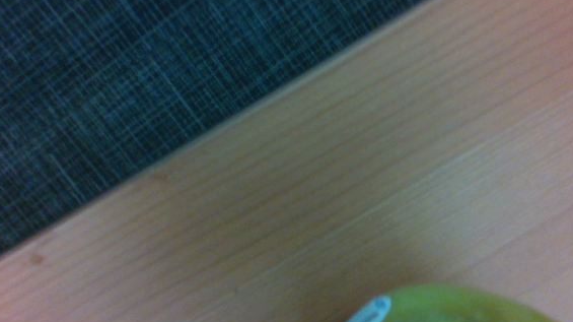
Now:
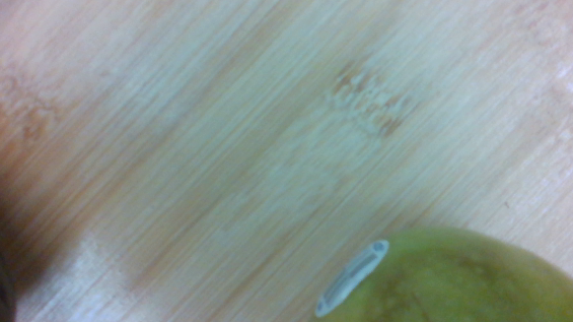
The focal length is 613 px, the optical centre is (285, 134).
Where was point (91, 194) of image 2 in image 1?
out of view
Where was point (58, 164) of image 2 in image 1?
out of view
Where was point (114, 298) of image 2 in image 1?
out of view
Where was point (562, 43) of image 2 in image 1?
out of view
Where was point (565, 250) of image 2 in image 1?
out of view
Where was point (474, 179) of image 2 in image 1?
out of view
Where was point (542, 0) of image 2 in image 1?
out of view
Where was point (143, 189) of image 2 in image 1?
out of view
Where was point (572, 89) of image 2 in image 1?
out of view
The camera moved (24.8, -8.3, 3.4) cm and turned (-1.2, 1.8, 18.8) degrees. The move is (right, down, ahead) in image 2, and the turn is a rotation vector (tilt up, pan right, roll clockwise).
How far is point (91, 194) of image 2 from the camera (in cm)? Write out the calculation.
In image 1: out of view, so can't triangulate
Estimated depth ≈ 14.3 cm
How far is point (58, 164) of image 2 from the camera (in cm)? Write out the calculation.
In image 1: out of view, so can't triangulate
Estimated depth ≈ 14.1 cm
